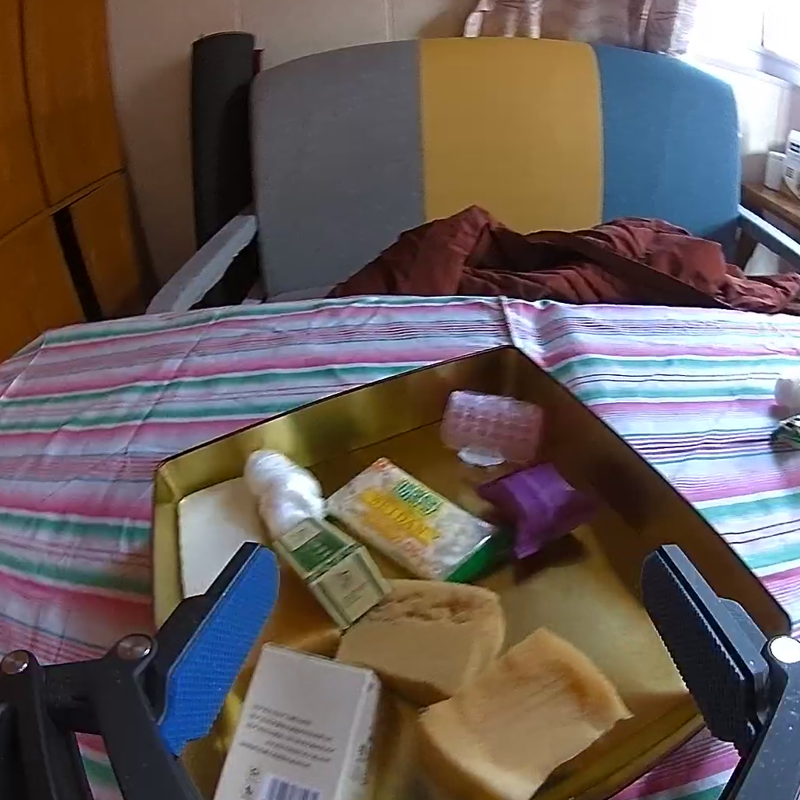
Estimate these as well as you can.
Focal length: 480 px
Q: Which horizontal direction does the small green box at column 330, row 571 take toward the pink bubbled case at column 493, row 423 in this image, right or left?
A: right
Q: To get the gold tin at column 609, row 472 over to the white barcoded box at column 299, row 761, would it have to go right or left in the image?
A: left
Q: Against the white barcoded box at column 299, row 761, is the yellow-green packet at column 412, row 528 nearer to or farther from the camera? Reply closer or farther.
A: farther
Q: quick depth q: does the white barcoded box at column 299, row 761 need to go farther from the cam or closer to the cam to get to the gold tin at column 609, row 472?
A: farther
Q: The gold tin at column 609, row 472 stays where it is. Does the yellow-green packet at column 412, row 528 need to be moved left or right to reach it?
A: right
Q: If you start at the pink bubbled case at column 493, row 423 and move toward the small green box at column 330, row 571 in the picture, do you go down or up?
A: down
